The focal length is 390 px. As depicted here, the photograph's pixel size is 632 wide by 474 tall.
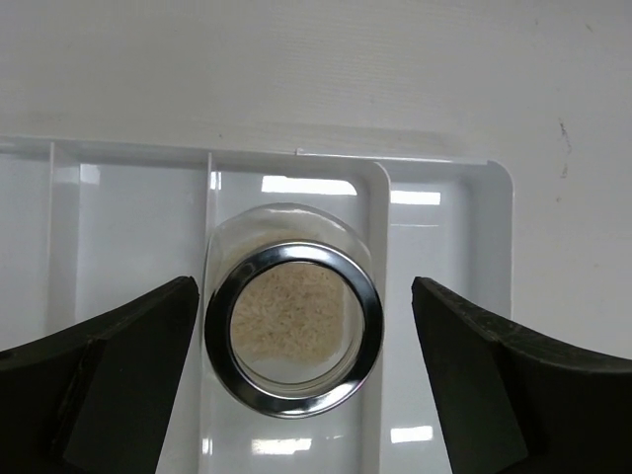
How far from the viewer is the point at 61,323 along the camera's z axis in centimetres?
22.3

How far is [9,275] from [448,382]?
0.792 ft

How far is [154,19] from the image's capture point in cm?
23.5

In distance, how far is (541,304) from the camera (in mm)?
281

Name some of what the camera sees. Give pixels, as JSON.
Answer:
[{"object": "wide glass jar", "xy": [293, 326]}]

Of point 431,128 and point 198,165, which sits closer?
point 198,165

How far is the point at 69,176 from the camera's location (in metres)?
0.223

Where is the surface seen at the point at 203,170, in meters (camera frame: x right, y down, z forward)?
(-0.070, -0.044, 0.237)

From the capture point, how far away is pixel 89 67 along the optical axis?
229 millimetres

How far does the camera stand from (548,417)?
2.52 inches

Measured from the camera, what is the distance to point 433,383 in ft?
0.415

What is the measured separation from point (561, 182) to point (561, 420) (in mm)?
275

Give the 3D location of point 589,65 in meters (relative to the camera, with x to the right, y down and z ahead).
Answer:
(0.204, -0.134, 0.288)

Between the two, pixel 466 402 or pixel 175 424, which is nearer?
pixel 466 402

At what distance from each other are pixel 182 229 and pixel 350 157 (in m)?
0.110

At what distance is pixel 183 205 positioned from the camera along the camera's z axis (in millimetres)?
235

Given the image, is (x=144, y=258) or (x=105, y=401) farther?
(x=144, y=258)

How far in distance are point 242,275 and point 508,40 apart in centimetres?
26.6
